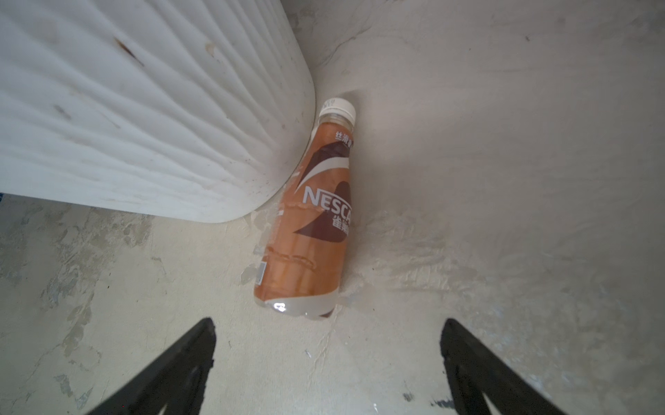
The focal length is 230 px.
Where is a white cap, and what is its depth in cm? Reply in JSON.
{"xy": [336, 105], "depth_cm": 19.8}
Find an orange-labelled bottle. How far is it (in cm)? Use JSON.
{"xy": [296, 287], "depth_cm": 13.9}
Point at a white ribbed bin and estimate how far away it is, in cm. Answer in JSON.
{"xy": [158, 104], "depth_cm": 10.8}
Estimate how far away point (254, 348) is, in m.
0.20
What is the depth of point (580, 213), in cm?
15.3
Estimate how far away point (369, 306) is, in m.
0.18
